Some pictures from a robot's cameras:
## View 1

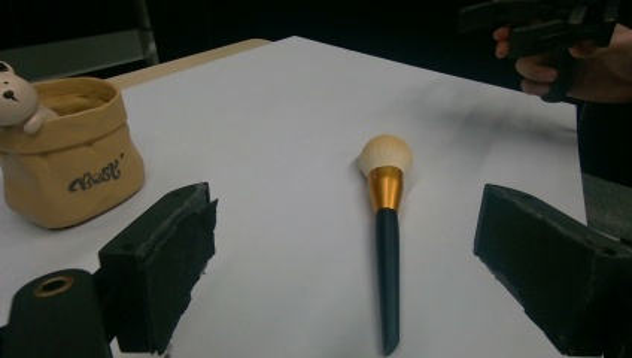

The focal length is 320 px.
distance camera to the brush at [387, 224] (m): 0.227
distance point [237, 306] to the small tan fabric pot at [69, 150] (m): 0.140
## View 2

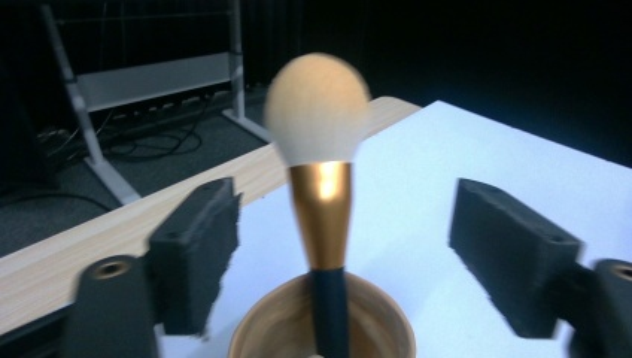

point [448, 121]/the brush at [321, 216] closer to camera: brush at [321, 216]
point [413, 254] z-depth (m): 0.277
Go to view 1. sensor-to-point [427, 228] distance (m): 0.255
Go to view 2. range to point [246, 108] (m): 2.093
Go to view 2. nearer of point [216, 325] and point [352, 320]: point [352, 320]
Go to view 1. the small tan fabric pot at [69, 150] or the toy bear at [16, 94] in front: toy bear
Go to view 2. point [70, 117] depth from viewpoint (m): 1.502
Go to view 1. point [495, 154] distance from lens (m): 0.352
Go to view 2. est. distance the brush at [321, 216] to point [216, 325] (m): 0.128
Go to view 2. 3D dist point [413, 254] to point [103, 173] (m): 1.522
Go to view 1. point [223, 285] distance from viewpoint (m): 0.199
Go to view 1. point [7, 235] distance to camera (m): 0.214
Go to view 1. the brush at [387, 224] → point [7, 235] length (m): 0.255
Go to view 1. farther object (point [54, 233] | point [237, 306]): point [54, 233]
